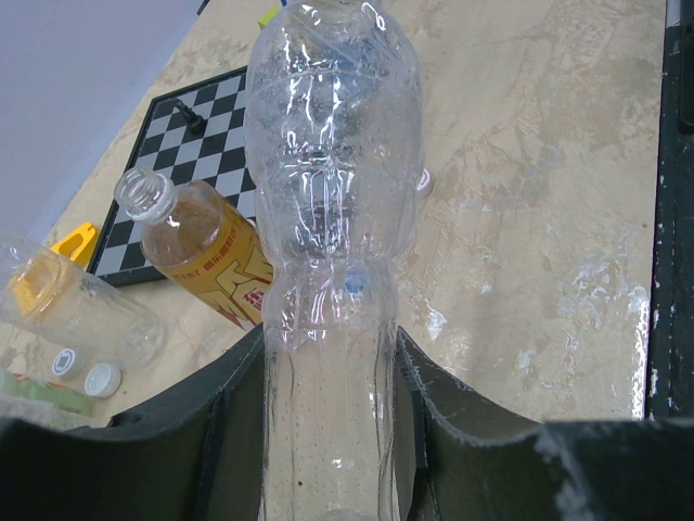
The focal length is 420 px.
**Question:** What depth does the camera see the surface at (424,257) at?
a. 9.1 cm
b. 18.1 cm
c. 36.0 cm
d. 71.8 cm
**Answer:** c. 36.0 cm

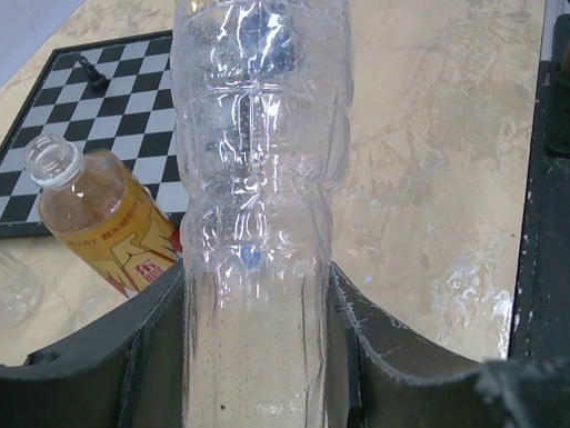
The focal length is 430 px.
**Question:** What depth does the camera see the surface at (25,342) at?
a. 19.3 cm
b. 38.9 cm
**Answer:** b. 38.9 cm

